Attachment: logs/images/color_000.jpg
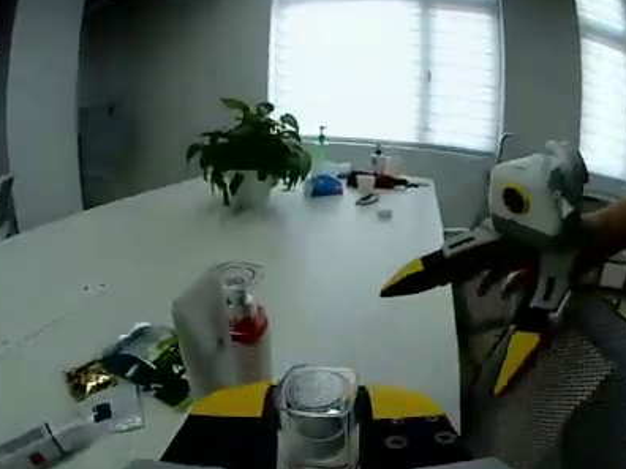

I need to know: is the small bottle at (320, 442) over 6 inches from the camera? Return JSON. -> {"result": false}
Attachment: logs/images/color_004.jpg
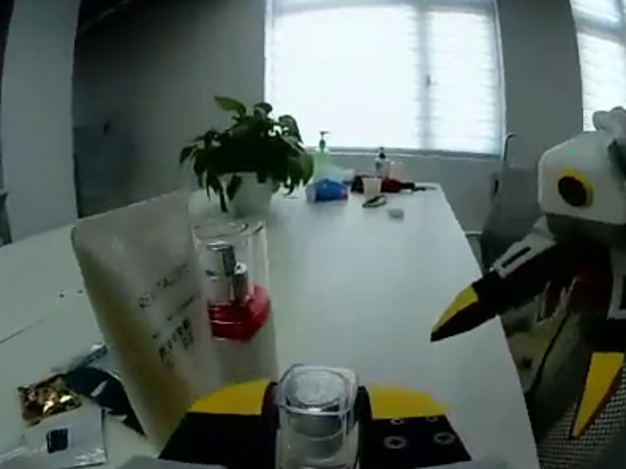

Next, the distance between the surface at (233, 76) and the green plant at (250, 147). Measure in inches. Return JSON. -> {"result_in": 74.4}
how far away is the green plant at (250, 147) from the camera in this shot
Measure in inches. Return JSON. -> {"result_in": 35.7}
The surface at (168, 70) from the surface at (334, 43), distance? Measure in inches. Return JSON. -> {"result_in": 59.9}
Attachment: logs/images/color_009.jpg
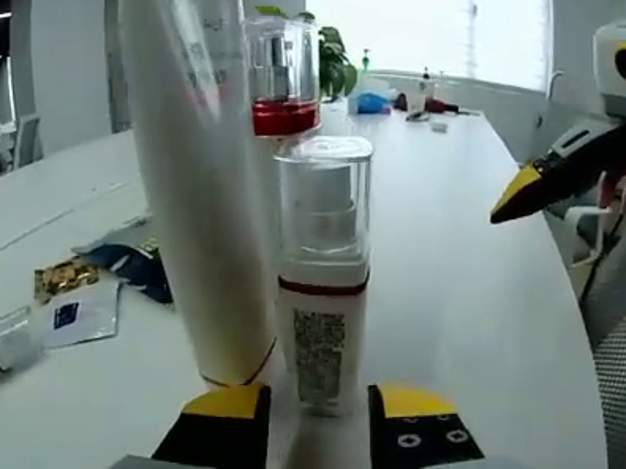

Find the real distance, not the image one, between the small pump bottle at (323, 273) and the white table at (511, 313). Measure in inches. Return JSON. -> {"result_in": 6.9}
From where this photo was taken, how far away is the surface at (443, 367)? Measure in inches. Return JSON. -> {"result_in": 6.5}
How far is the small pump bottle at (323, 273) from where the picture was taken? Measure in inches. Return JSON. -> {"result_in": 3.8}
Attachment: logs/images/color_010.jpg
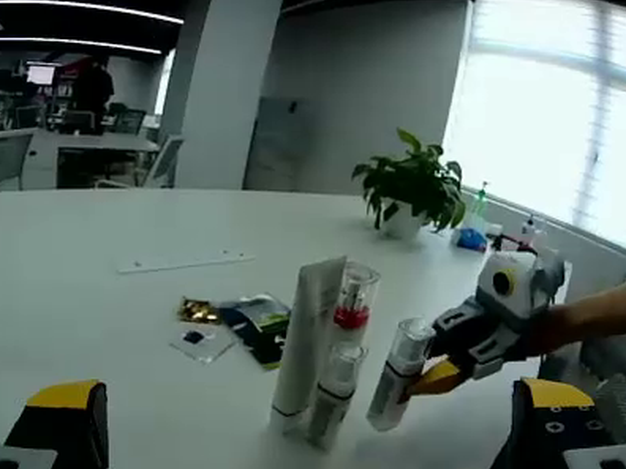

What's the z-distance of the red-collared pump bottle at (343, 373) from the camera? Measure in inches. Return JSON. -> {"result_in": 9.8}
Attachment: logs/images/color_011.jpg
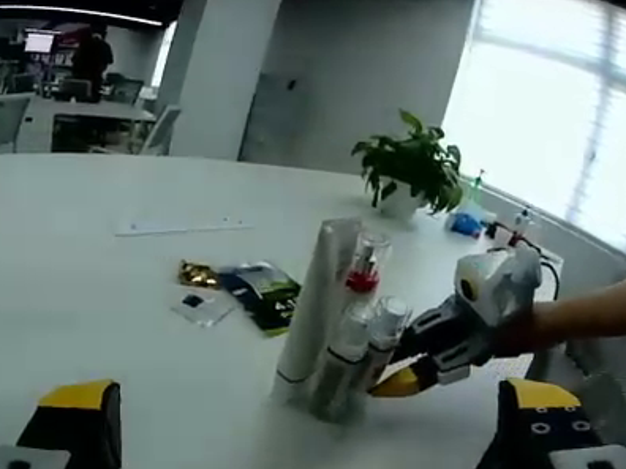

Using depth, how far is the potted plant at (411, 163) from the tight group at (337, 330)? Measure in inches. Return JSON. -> {"result_in": 34.3}
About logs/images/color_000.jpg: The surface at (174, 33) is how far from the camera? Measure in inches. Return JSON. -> {"result_in": 98.4}
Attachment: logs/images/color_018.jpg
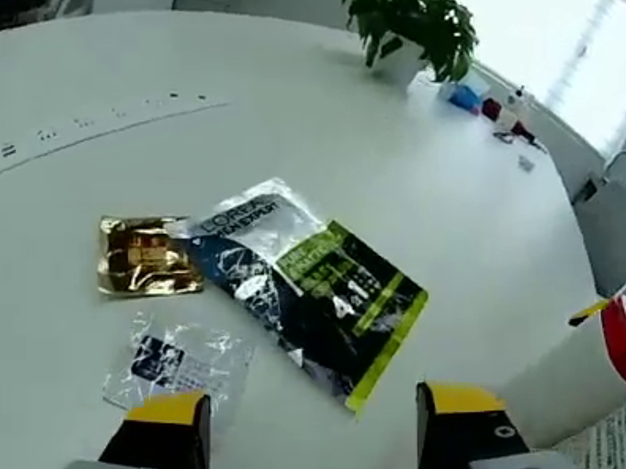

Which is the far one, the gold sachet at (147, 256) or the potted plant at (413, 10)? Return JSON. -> {"result": "potted plant"}
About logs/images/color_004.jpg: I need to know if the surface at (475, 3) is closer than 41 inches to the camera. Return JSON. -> {"result": false}
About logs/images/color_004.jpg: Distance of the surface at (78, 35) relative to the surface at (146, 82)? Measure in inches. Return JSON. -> {"result_in": 67.2}
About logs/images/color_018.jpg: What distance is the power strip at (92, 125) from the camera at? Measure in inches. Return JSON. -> {"result_in": 10.1}
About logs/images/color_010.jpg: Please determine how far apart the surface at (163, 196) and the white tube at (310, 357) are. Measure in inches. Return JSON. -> {"result_in": 35.9}
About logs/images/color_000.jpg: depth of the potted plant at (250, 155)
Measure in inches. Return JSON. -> {"result_in": 38.6}
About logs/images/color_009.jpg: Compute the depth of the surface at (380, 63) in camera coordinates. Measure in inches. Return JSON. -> {"result_in": 83.7}
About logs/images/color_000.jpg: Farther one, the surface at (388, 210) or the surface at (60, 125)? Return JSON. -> {"result": "surface at (60, 125)"}
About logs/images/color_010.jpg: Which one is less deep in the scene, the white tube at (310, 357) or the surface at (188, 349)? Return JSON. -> {"result": "white tube at (310, 357)"}
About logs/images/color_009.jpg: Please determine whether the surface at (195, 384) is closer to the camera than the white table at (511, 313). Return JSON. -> {"result": true}
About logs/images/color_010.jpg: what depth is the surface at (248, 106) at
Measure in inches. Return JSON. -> {"result_in": 119.2}
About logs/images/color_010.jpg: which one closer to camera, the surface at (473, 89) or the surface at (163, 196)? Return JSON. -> {"result": "surface at (163, 196)"}
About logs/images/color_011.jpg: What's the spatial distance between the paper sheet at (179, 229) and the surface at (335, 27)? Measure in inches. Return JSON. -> {"result_in": 132.7}
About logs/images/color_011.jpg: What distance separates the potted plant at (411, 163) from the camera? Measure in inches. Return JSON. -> {"result_in": 40.2}
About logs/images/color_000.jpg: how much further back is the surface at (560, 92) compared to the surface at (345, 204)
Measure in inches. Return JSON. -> {"result_in": 23.3}
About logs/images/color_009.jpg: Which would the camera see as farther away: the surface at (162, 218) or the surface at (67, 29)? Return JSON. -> {"result": "surface at (67, 29)"}
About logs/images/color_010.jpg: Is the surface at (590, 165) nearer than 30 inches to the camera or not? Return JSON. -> {"result": false}
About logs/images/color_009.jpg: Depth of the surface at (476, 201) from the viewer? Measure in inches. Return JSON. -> {"result_in": 15.0}
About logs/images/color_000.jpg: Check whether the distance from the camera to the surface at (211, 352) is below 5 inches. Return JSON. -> {"result": false}
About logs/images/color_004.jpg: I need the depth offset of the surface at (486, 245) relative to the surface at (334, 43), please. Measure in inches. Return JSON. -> {"result_in": -31.7}
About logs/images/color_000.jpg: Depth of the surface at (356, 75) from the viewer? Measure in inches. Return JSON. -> {"result_in": 88.8}
